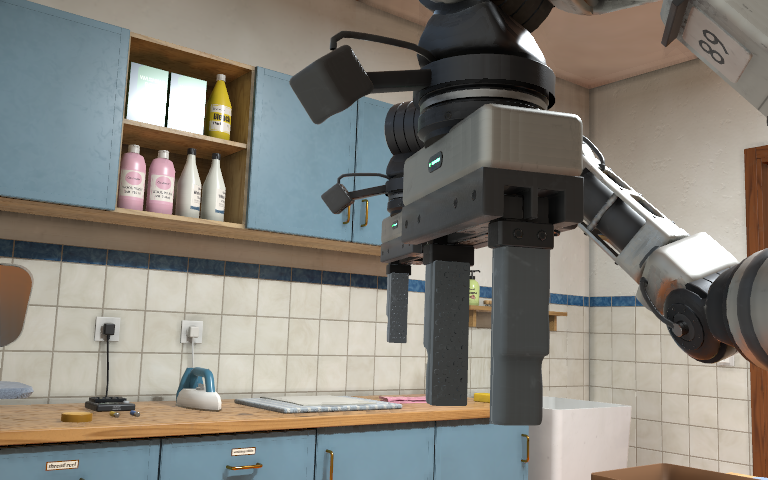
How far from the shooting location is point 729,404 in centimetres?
354.1

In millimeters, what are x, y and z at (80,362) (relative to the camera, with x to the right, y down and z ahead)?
(-1030, 416, 2484)

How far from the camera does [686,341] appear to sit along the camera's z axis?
781 millimetres

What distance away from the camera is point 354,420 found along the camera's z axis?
7.945 feet

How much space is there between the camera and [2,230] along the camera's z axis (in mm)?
2370

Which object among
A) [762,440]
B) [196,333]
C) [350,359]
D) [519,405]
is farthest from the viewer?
[762,440]

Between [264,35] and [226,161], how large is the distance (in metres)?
0.632

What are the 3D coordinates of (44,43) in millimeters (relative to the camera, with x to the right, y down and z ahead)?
(-1024, -593, 2207)

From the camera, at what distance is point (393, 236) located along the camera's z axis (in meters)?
0.744

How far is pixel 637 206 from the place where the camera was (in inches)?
33.55

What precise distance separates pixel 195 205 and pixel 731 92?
2760 millimetres

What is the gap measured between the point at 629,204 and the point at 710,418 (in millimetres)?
3187

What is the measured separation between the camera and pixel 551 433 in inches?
121.98

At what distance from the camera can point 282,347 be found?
2.970 m

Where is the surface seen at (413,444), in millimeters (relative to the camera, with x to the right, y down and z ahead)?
(105, 729, 2607)

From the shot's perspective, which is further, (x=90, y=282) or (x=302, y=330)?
(x=302, y=330)

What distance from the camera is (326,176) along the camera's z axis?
2806mm

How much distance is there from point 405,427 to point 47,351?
1.238m

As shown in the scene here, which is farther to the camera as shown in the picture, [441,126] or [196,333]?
[196,333]

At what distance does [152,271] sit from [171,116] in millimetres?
576

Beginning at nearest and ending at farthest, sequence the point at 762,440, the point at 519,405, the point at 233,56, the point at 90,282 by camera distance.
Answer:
the point at 519,405 → the point at 90,282 → the point at 233,56 → the point at 762,440

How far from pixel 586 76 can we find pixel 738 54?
3.760 metres

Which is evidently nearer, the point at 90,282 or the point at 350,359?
the point at 90,282
